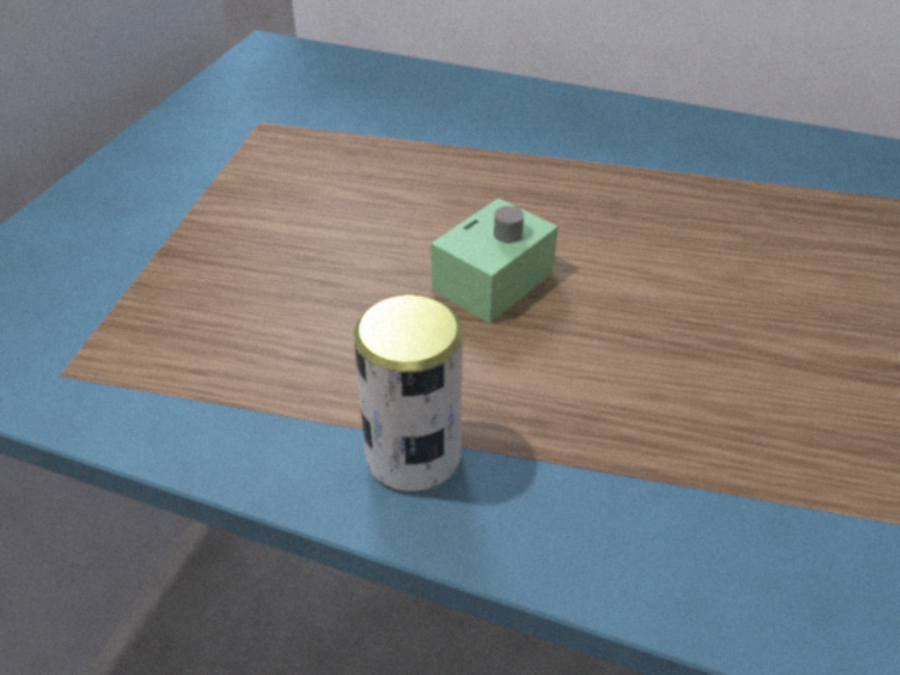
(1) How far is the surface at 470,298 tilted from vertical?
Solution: 0 degrees
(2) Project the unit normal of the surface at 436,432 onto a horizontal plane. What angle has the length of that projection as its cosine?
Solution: 0 degrees
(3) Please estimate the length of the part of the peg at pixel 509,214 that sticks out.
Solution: 20mm
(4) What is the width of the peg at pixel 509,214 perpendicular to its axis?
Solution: 24mm
